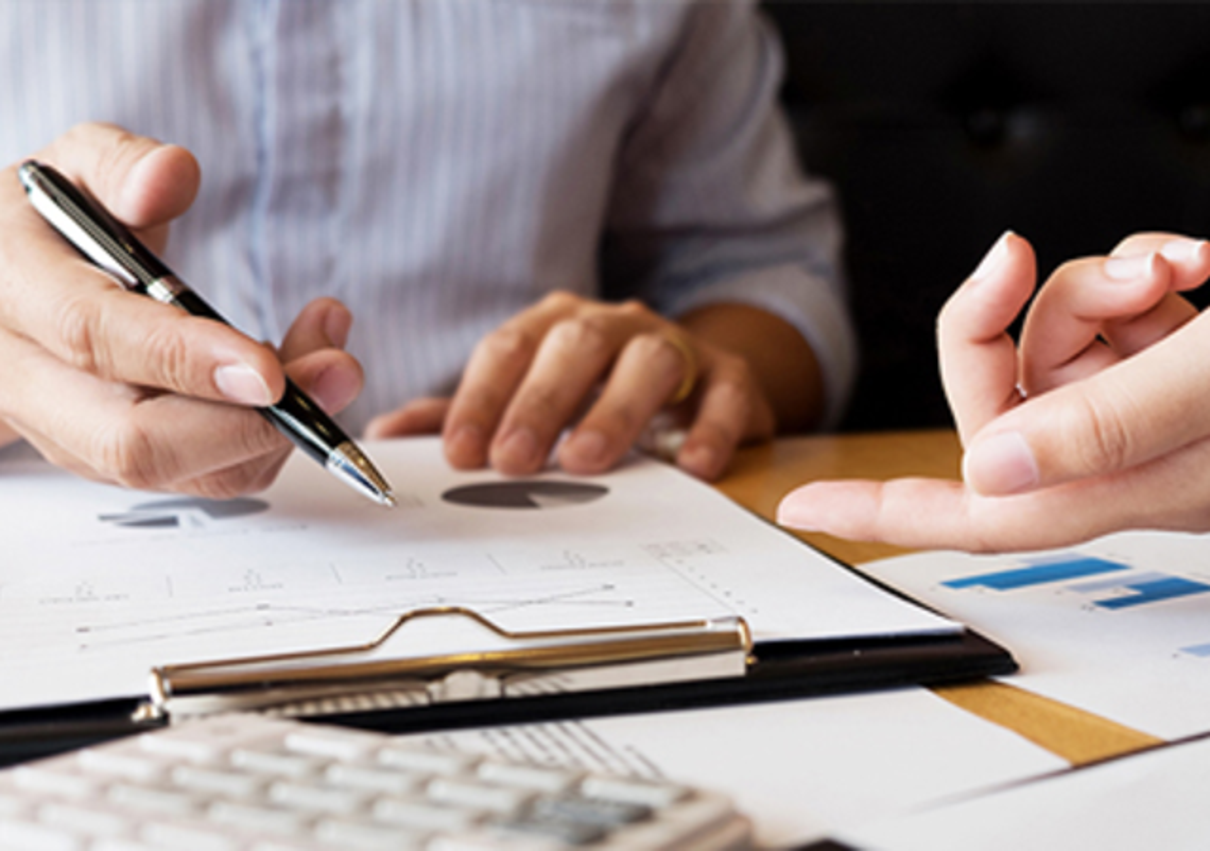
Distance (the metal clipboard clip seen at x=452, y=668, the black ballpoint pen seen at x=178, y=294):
14.4cm
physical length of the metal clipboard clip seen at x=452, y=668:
11.0cm
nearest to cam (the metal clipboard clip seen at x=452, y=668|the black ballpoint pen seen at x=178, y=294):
the metal clipboard clip
